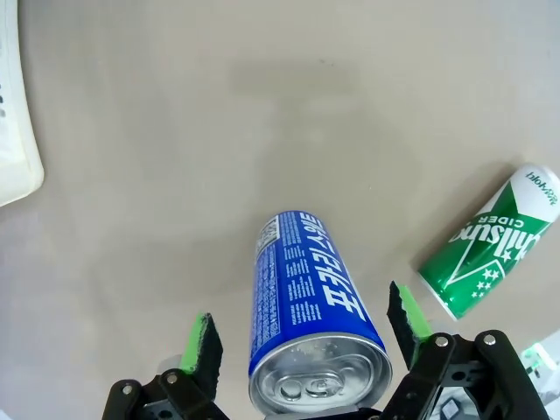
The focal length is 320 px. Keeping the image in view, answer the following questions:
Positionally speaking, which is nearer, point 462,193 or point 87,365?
point 462,193

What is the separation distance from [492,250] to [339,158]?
0.126 m

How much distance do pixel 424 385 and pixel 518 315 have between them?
0.969ft

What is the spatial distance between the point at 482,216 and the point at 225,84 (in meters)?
0.203

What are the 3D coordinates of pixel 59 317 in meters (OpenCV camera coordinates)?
(-0.215, 0.098, 0.244)

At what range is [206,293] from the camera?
0.775 ft

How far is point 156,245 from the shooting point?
0.223 m

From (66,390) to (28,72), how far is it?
1.133 feet

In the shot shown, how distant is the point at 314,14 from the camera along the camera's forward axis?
17.8cm

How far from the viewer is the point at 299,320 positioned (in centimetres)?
10.5

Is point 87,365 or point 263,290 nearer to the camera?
point 263,290

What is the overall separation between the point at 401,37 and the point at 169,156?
180 millimetres

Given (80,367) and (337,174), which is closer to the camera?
(337,174)

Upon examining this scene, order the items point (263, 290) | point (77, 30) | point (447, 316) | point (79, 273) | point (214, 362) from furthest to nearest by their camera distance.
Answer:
point (447, 316), point (79, 273), point (77, 30), point (263, 290), point (214, 362)

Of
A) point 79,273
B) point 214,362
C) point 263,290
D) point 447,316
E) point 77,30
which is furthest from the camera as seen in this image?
point 447,316

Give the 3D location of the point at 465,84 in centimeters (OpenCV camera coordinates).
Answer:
(13.7, -9.7, 19.3)

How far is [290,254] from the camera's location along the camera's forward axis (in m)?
0.156

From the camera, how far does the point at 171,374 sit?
0.296 ft

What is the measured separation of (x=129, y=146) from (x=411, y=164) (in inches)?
7.86

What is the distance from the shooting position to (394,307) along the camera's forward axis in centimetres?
12.7

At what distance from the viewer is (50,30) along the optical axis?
168mm

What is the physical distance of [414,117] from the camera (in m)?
0.201

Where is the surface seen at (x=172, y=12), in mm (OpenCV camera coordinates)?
(-72, -137, 174)
